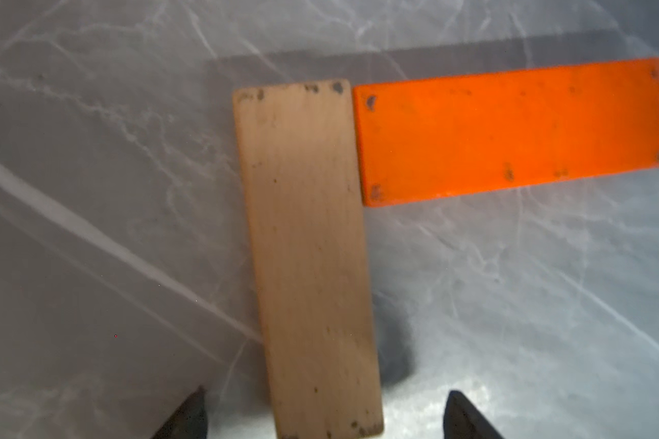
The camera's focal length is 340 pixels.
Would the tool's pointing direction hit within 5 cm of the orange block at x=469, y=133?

No

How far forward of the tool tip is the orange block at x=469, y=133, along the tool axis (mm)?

27 mm

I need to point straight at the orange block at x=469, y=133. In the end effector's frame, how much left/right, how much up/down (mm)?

Right by 37 mm / up by 66 mm

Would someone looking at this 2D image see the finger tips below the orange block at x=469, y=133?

Yes

